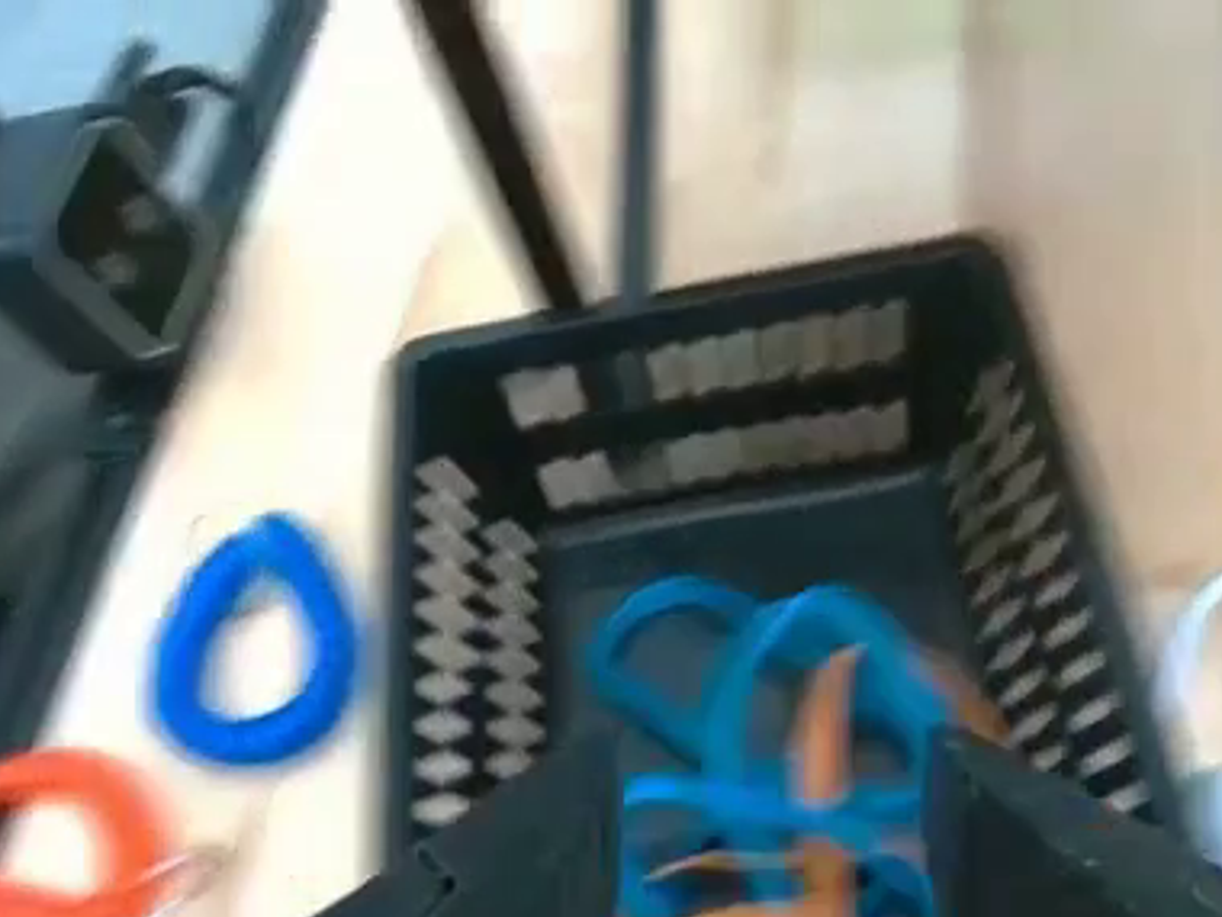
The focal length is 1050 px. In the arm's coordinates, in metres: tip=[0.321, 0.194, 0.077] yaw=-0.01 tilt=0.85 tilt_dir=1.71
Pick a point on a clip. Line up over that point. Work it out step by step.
Clip: pixel (805, 748)
Where the gripper would land: (828, 885)
Offset right in the image ≈ -0.003 m
Offset up in the image ≈ 0.023 m
Image right, in the arm's axes = (cos(yaw), sin(yaw)) = (cos(-0.01), sin(-0.01)) = (1.000, -0.010)
Image up, in the arm's axes = (-sin(yaw), cos(yaw)) = (0.010, 1.000)
Move = offset right * image right + offset up * image up = -0.003 * (1.000, -0.010) + 0.023 * (0.010, 1.000) = (-0.003, 0.023) m
Target = tip + move = (0.321, 0.194) + (-0.003, 0.023) = (0.318, 0.217) m
Distance to move = sqrt((-0.003)^2 + 0.023^2) = 0.023 m
Lined up before moving (within 0.02 m)? 0.023 >= 0.02, so no
